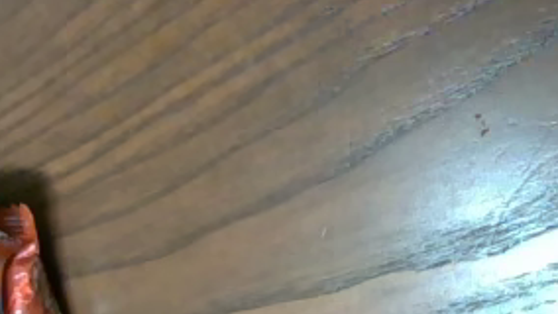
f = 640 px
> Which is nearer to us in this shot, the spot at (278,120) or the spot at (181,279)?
spot at (278,120)
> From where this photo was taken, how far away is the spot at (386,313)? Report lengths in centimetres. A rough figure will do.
18
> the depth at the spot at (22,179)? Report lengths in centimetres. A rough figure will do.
21
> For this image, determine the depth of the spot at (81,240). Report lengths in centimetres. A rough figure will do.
21
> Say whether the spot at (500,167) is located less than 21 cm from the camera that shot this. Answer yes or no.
Yes
